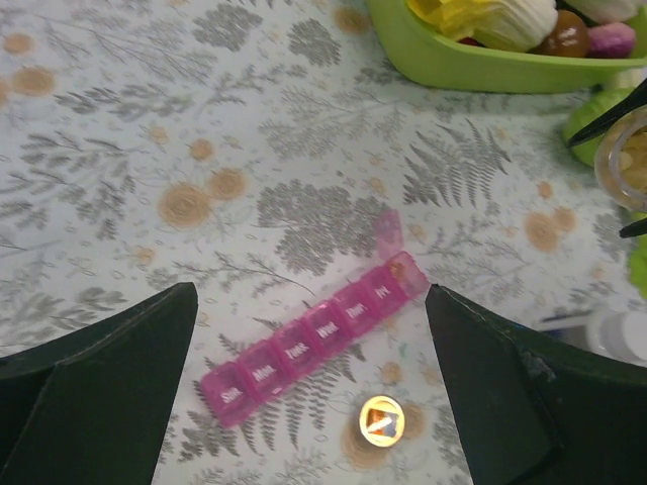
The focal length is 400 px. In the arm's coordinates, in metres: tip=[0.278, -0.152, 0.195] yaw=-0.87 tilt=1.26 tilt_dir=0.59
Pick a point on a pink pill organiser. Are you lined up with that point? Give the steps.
Pink pill organiser: pixel (268, 368)
Spot straight below the gripper: (242, 345)
Offset right in the image ≈ 0.016 m
Offset up in the image ≈ -0.019 m
Image right, in the arm's axes = (cos(yaw), sin(yaw)) = (cos(-0.87), sin(-0.87)) = (0.645, -0.764)
Image up, in the arm's axes = (-sin(yaw), cos(yaw)) = (0.764, 0.645)
Move = offset right · image right + offset up · image up = 0.016 · (0.645, -0.764) + (-0.019) · (0.764, 0.645) = (-0.004, -0.024) m
Goal = tip + move = (0.278, -0.152) + (-0.004, -0.024) = (0.274, -0.176) m
Distance to move = √((-0.004)² + (-0.024)²) = 0.024 m
Lined up (within 0.02 m)? 0.024 ≥ 0.02, so no
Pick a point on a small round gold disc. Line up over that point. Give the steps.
Small round gold disc: pixel (380, 414)
Spot straight below the gripper: (242, 345)
Offset right in the image ≈ 0.107 m
Offset up in the image ≈ -0.050 m
Image right, in the arm's axes = (cos(yaw), sin(yaw)) = (cos(-0.87), sin(-0.87)) = (0.645, -0.764)
Image up, in the arm's axes = (-sin(yaw), cos(yaw)) = (0.764, 0.645)
Move = offset right · image right + offset up · image up = 0.107 · (0.645, -0.764) + (-0.050) · (0.764, 0.645) = (0.031, -0.114) m
Goal = tip + move = (0.278, -0.152) + (0.031, -0.114) = (0.309, -0.266) m
Distance to move = √(0.031² + (-0.114)²) = 0.118 m
Already lined up (within 0.02 m)? 0.118 ≥ 0.02, so no
